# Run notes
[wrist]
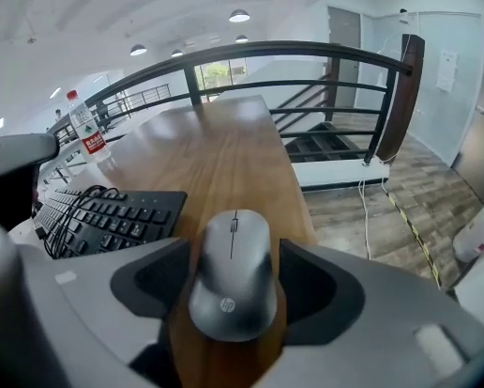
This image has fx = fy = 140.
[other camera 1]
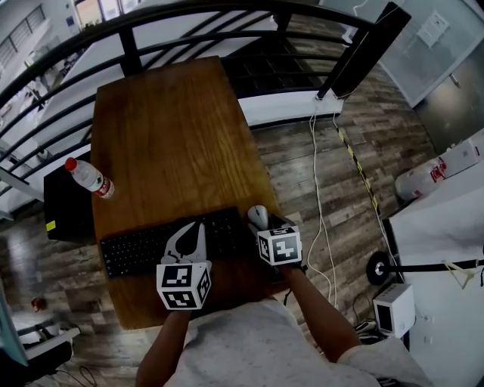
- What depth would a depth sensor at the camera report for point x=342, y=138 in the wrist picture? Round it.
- 147 cm.
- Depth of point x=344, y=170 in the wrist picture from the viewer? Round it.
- 108 cm.
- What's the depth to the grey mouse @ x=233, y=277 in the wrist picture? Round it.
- 8 cm.
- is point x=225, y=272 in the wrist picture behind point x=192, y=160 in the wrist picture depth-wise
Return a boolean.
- False
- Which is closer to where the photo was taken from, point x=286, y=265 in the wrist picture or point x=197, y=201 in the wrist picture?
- Point x=286, y=265 in the wrist picture.
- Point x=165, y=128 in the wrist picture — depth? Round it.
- 43 cm.
